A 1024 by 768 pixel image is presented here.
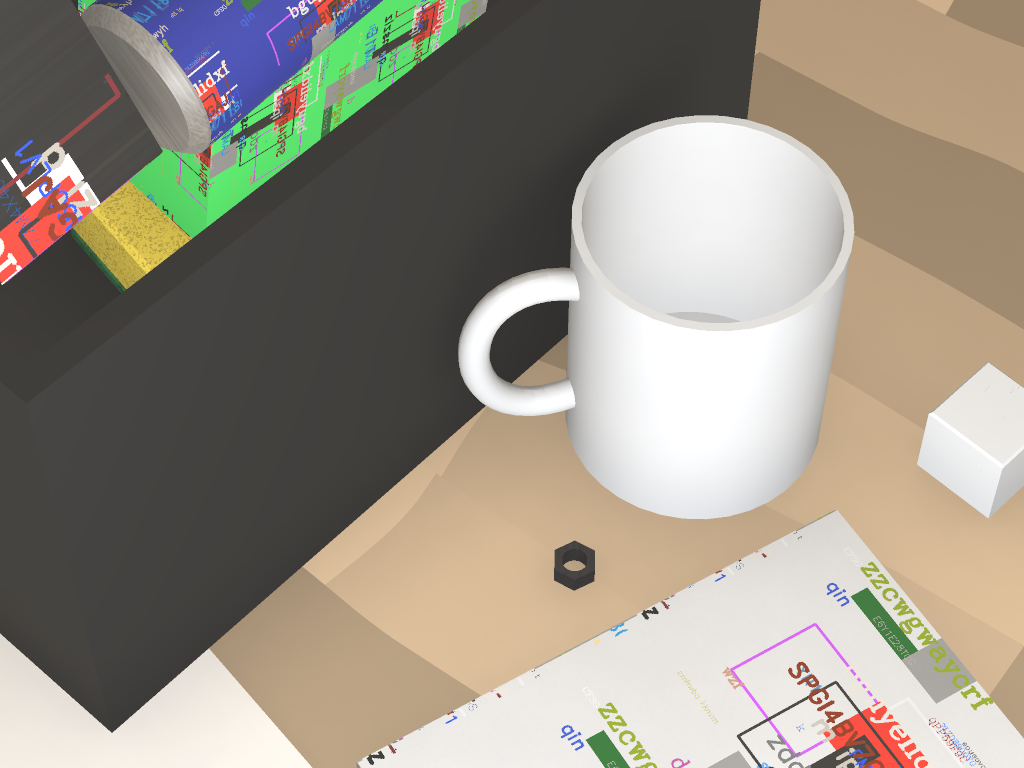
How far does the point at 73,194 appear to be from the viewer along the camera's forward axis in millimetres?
715

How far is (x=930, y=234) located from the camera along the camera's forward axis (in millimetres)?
886

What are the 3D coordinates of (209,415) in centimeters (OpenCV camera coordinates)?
(-8.4, 0.9, 70.0)

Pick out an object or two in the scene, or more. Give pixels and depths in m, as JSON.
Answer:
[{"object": "cube", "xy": [978, 440], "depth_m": 0.796}, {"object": "mug", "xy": [698, 259], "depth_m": 0.837}]

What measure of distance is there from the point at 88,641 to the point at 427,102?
182mm

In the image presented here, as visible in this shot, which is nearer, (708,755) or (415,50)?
(708,755)

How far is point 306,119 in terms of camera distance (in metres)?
0.816

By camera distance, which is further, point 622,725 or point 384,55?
point 384,55

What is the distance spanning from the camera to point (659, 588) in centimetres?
79.8

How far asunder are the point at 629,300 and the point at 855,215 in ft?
0.581

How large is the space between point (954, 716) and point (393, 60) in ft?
0.919

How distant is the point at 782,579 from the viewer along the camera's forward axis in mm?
785

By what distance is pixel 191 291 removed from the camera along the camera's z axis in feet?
2.154

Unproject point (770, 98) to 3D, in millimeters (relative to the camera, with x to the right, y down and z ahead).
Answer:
(95, -105, 924)

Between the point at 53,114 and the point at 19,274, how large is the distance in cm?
17.5

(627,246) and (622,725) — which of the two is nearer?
(622,725)

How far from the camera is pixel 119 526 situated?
0.697 metres

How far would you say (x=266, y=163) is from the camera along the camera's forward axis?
81.6 cm
